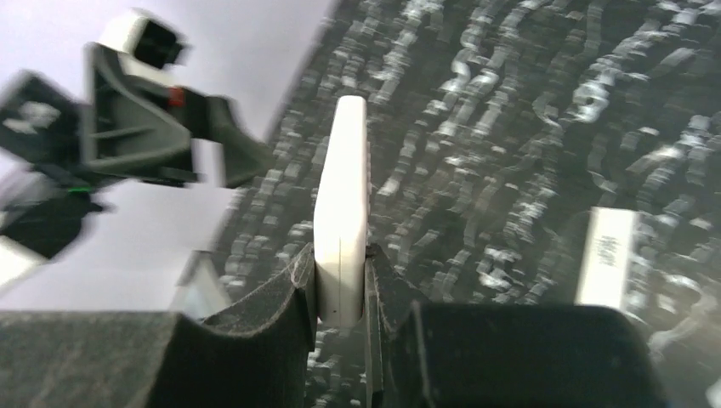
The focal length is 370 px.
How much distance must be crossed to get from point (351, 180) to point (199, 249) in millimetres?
795

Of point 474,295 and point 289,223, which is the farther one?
point 289,223

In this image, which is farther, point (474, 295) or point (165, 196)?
point (165, 196)

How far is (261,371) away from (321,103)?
25.66 inches

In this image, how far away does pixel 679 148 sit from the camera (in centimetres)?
30.6

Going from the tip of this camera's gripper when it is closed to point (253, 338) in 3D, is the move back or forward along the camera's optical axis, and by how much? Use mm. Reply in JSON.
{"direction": "back", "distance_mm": 90}

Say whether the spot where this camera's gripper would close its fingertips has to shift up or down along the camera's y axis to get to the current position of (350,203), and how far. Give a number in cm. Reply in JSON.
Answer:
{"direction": "up", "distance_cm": 1.9}

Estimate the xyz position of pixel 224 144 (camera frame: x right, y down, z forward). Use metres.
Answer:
(-0.137, -0.064, 0.369)

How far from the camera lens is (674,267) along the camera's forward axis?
0.941 ft

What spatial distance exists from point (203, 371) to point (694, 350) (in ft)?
1.16

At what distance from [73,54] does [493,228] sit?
668 millimetres

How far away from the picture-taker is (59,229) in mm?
350

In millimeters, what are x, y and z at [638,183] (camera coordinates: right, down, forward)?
(242, -21, 318)

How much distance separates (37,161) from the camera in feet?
1.05

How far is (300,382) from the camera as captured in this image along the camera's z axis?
106mm

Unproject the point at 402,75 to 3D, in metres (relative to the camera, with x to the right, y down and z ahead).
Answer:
(0.062, -0.200, 0.554)

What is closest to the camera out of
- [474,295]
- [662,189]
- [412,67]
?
[662,189]

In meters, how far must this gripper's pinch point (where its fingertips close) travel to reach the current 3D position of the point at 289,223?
0.50

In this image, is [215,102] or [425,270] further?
[425,270]

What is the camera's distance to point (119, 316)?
0.03m

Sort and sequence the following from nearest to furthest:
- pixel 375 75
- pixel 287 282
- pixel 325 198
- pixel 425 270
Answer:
pixel 287 282
pixel 325 198
pixel 425 270
pixel 375 75

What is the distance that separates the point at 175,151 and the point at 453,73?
14.62 inches

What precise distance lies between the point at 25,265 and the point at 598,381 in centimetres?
46.7

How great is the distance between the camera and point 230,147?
364 mm

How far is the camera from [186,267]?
835 millimetres

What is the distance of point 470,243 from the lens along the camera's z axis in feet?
1.33

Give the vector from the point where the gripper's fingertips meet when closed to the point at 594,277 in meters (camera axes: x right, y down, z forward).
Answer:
(0.199, 0.040, 0.150)
